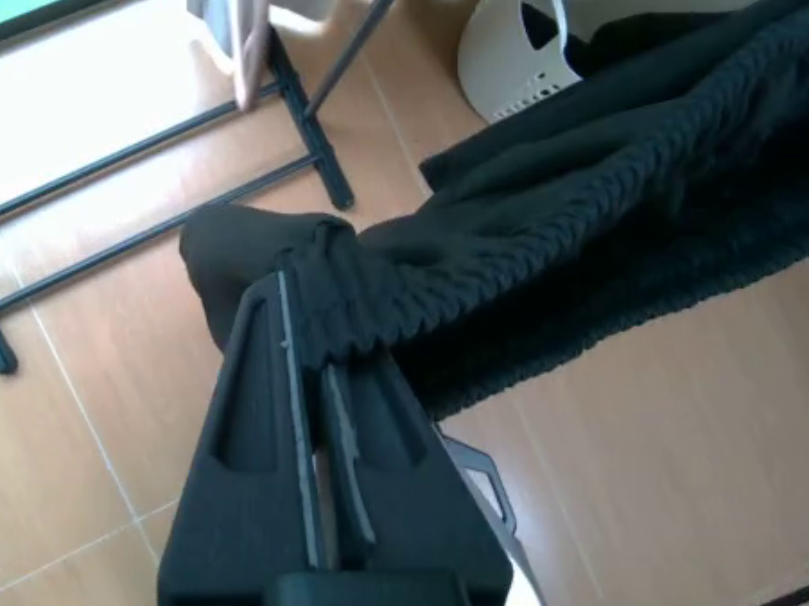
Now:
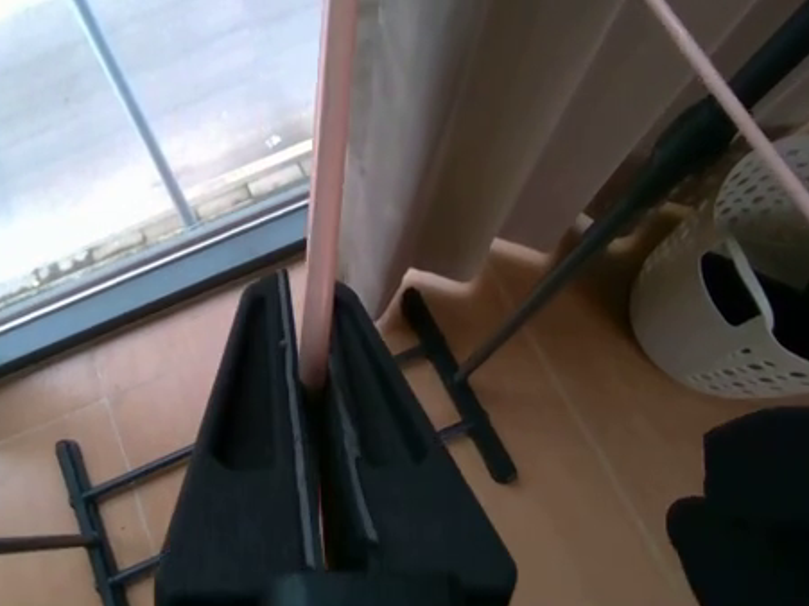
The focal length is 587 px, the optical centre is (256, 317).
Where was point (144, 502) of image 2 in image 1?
[6, 240]
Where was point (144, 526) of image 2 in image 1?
[9, 262]
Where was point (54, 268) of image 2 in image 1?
out of view
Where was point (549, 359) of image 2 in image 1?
[387, 99]
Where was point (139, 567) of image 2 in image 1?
[8, 299]
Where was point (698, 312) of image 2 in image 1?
[512, 44]
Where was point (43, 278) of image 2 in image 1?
out of view
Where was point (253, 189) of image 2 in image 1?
out of view
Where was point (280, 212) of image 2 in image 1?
out of view
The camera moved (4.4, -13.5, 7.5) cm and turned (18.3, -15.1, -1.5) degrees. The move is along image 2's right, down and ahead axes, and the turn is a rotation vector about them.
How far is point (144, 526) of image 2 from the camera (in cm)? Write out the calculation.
Same point in image 1: (9, 262)
Lens distortion: small
Corrected for the turn = (9, 262) rotated by (-18.3, 15.1, 1.5) degrees = (174, 446)
Shift in y = 446 - 526 = -80 px
Pixels from centre = 446 - 317 = 129 px
Depth = (focal length * move down - pixels from centre * move ahead) / shift = (587 * (-13.5) - 129 * 7.5) / (-80) = (-7924.5 - 967.5) / (-80) = -8892 / (-80) = 111.2 cm
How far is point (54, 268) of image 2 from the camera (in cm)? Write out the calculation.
Same point in image 1: out of view, so can't triangulate
Estimated depth: about 118.9 cm
